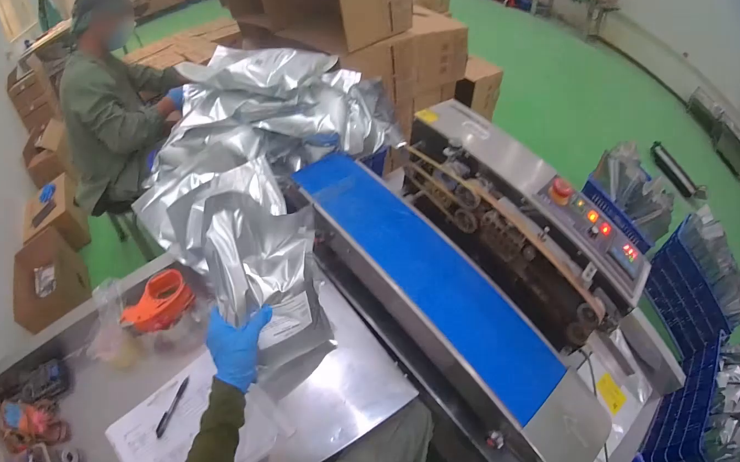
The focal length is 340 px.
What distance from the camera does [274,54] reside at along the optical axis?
649 millimetres

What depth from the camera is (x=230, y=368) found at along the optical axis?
410 millimetres

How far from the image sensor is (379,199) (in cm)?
65.6

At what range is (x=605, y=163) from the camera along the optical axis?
1.227m

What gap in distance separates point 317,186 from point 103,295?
0.488 metres

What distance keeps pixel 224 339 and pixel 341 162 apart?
0.449 m

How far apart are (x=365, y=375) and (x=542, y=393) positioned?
1.074ft

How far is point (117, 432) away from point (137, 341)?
213 millimetres

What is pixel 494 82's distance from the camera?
5.254ft

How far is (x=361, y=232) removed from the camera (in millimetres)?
616

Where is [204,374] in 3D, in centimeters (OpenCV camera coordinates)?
(-30.9, 27.2, 54.5)

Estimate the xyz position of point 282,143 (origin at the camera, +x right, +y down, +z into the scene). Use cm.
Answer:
(-20.3, -21.4, 77.6)

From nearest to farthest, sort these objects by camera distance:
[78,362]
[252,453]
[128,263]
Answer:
[252,453] < [78,362] < [128,263]

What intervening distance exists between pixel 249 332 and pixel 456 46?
4.372 ft

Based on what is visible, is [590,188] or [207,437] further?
[590,188]

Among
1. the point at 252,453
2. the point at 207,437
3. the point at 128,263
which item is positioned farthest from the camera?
the point at 128,263

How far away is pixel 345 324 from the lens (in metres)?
0.661

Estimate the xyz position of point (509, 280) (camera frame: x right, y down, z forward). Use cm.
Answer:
(29.9, 9.8, 67.0)

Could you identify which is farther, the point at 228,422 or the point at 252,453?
the point at 252,453

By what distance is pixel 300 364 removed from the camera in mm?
591

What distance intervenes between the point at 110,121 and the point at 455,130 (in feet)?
3.044

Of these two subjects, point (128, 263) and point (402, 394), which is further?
point (128, 263)

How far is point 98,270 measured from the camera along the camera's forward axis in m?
1.260
